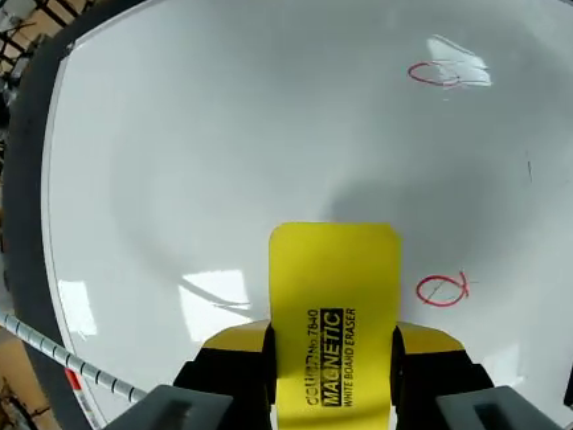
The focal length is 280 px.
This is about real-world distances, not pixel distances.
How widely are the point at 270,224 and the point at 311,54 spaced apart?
126mm

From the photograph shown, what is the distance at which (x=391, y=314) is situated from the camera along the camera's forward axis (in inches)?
3.45

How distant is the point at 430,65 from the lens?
0.169 m

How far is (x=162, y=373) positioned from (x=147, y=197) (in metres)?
0.139

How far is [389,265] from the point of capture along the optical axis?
0.090m

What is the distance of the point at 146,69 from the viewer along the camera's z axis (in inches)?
7.83

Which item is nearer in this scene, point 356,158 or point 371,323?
point 371,323

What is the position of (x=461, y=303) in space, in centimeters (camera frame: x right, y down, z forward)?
(11.9, 6.4, 15.9)

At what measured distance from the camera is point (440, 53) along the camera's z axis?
0.168 m

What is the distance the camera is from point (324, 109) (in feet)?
0.581

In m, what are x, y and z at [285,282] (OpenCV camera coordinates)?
(-0.001, 0.023, 0.093)

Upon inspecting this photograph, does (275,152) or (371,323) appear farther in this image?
(275,152)

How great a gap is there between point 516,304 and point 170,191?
0.275 m

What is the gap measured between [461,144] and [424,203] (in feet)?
0.174

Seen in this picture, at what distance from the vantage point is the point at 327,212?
0.174 meters

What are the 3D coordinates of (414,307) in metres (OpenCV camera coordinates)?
(0.083, 0.063, 0.164)

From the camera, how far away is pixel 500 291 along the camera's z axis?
6.10 inches

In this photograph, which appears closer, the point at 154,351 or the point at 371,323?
the point at 371,323

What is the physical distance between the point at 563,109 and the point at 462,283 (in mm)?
203

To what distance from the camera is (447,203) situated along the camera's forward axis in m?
0.164

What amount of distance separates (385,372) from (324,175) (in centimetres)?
12.3
